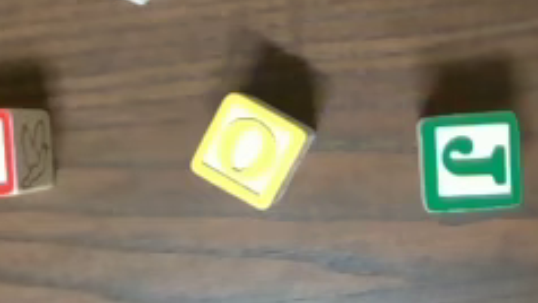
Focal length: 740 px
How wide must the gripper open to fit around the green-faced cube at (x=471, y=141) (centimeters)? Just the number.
3.1

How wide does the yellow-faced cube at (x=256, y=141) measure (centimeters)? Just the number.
3.0

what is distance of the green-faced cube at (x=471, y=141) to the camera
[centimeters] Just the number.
23.0

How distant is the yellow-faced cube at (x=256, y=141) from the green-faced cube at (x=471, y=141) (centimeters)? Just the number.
6.8

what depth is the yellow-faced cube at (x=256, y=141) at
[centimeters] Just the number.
23.9

